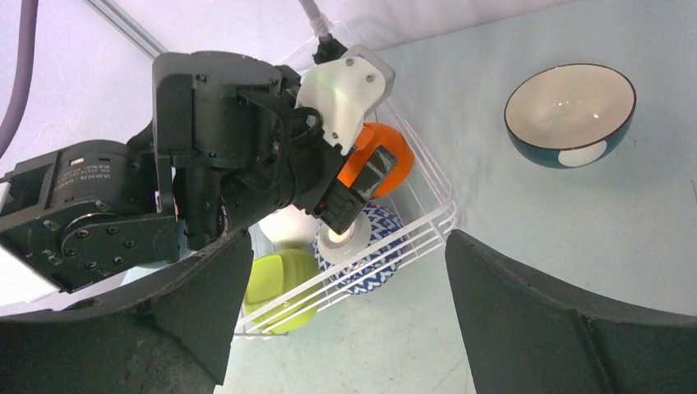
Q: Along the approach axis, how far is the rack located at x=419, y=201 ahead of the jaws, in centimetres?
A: About 20.2 cm.
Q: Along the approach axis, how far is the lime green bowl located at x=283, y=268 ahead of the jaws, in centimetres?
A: About 11.6 cm.
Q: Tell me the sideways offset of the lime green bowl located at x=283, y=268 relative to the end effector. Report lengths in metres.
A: Left: 0.078 m.
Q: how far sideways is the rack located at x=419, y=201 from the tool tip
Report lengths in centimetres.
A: Right: 9.0 cm.
